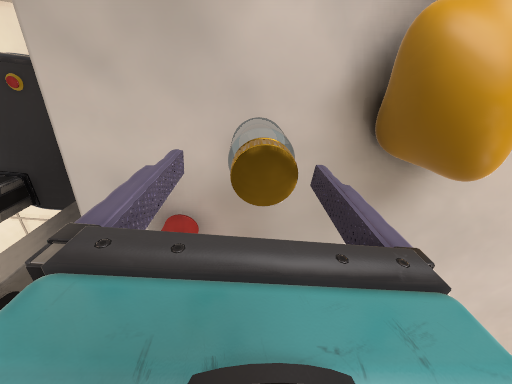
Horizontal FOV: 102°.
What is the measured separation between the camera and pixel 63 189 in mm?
823

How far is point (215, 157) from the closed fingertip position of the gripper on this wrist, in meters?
0.07

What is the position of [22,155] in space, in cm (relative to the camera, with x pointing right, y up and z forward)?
(-85.0, 13.3, 75.4)

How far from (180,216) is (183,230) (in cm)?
2.9

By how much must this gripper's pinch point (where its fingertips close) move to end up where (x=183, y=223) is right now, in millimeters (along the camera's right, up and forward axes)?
(-93, -66, 76)

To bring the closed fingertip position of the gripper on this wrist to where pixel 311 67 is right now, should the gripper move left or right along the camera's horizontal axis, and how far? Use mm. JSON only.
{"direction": "right", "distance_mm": 64}

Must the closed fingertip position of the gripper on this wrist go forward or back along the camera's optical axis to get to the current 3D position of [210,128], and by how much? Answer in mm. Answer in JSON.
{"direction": "forward", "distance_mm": 36}

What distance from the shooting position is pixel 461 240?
0.34m

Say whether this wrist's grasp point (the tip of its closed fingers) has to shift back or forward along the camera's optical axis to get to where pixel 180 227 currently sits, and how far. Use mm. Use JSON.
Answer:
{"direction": "forward", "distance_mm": 67}

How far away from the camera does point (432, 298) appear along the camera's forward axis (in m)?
0.06

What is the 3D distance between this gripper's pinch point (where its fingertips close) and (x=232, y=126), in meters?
0.07

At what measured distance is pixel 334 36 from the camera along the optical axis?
0.676 feet

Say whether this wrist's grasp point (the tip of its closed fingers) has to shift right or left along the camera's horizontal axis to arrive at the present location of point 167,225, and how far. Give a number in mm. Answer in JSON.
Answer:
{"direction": "left", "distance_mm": 113}

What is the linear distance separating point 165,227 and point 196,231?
0.04m

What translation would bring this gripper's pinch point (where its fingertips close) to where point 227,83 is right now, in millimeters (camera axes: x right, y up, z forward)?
(-25, 93, 15)

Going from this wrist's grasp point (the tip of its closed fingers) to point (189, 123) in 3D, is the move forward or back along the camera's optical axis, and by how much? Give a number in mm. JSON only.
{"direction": "forward", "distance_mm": 33}

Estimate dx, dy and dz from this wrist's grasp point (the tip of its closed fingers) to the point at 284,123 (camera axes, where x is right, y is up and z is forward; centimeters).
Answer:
(3.9, 5.7, 3.7)

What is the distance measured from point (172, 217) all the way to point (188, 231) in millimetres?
36

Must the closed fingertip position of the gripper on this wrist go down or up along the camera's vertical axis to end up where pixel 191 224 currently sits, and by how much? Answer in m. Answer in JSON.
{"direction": "down", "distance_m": 0.069}

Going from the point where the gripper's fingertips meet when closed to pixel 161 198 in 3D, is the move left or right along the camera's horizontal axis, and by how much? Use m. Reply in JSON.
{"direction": "left", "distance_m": 0.062}
